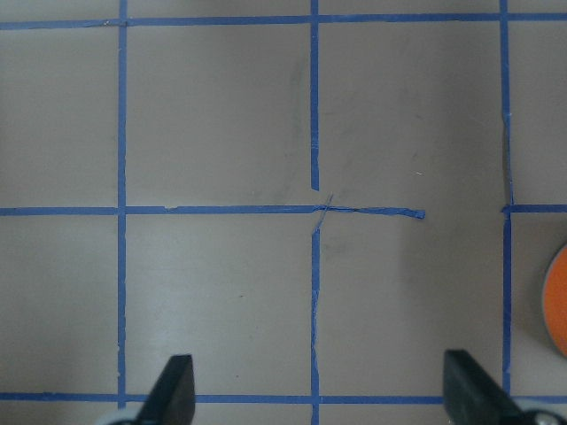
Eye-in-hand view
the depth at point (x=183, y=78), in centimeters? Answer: That's 51.9 centimeters.
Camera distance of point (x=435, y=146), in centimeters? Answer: 51.3 centimeters or so.
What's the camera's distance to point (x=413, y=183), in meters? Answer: It's roughly 0.513 meters from the lens.
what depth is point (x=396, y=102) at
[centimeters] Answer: I'd say 51.3 centimeters.
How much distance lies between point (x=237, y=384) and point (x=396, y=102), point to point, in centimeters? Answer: About 40.7 centimeters, straight-line.
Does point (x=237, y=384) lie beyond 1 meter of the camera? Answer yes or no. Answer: no
